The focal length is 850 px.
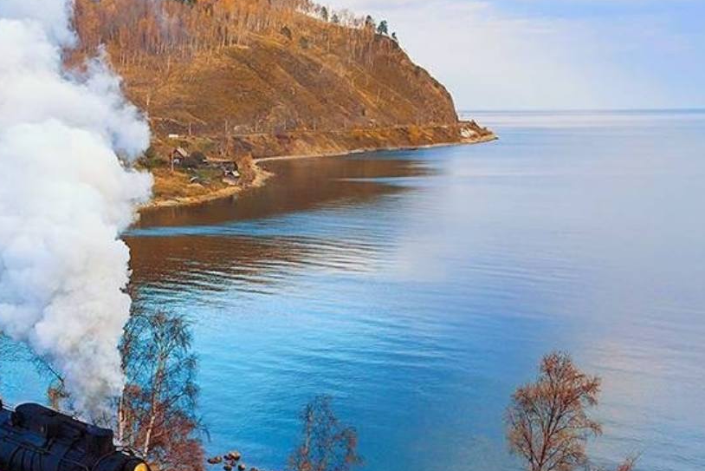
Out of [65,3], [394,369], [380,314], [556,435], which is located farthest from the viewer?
[380,314]

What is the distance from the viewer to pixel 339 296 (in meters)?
78.8

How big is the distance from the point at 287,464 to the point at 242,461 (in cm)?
238

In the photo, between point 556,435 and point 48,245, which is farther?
point 556,435

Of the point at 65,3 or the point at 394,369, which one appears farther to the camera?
the point at 394,369

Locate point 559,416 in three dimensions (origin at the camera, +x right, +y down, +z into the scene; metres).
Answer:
(7.50, 6.71, 32.15)

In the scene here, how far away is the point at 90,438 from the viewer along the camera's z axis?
736 inches

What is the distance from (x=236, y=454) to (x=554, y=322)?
35.5 m

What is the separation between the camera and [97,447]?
1856 centimetres

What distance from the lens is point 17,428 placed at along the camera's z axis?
800 inches

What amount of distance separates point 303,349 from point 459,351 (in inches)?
444

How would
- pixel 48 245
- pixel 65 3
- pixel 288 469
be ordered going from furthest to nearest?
1. pixel 288 469
2. pixel 65 3
3. pixel 48 245

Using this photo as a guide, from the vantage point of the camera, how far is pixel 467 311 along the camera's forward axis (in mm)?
74274

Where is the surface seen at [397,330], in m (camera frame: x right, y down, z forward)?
(3.41, 7.56, 68.05)

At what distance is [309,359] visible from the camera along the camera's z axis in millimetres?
59751

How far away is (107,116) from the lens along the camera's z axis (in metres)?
28.2

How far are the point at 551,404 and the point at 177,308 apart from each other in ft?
143

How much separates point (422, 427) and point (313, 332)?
62.1 feet

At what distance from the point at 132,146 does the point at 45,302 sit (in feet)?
22.8

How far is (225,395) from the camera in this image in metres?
52.9

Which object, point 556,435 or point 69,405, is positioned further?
point 556,435

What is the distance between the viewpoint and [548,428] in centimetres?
3284

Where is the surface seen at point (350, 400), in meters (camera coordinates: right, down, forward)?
(-0.19, 10.17, 52.12)
